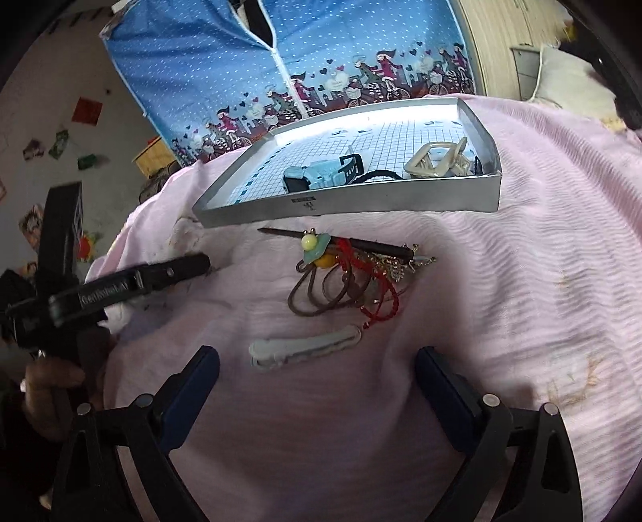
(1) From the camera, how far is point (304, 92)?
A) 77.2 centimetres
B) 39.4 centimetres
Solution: A)
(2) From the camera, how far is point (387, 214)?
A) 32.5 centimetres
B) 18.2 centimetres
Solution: B)
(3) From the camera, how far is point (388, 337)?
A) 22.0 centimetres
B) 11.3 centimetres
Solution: B)
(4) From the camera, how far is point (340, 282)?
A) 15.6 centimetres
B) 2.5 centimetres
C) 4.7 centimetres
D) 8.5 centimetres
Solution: A)
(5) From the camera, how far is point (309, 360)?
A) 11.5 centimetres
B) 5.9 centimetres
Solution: A)
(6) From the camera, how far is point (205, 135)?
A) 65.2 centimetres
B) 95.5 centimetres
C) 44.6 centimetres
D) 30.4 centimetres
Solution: B)
